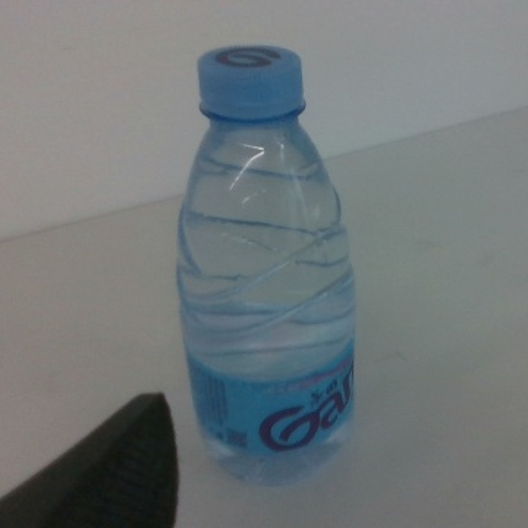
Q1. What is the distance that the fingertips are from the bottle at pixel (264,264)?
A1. Approx. 11.0cm

